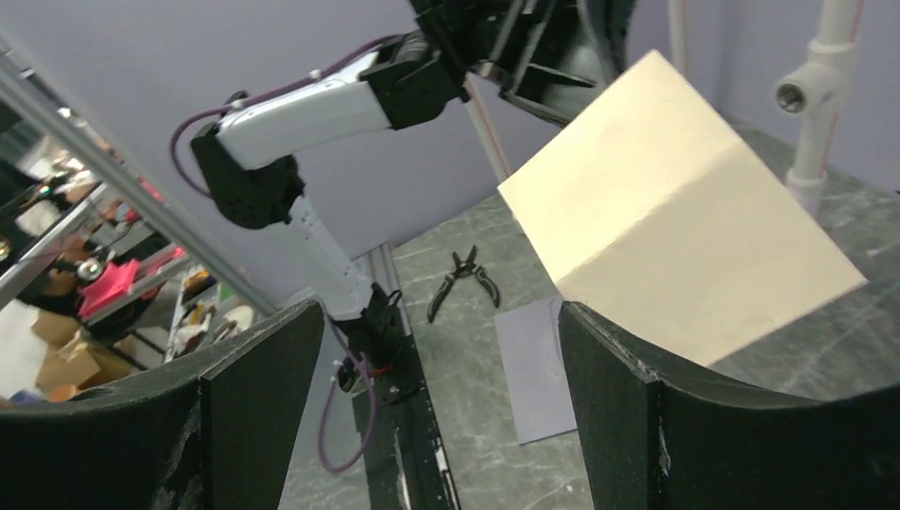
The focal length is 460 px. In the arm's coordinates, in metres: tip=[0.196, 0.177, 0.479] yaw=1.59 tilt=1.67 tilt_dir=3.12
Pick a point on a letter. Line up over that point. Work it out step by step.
Letter: at (679, 234)
Where the gripper would land: below the image
Error right in the image ~ 0.091 m
Error up in the image ~ 0.066 m
Image right, in the arm's axes = (cos(yaw), sin(yaw)) = (cos(1.59), sin(1.59)) = (-0.019, 1.000)
Image up, in the arm's axes = (-sin(yaw), cos(yaw)) = (-1.000, -0.019)
Move = error right * image right + error up * image up = 0.091 * (-0.019, 1.000) + 0.066 * (-1.000, -0.019) = (-0.068, 0.090) m
New position = tip + move = (0.196, 0.177) + (-0.068, 0.090) = (0.128, 0.267) m
Length of the move = sqrt((-0.068)**2 + 0.090**2) = 0.113 m
Lined up already (within 0.02 m)? 0.113 >= 0.02, so no
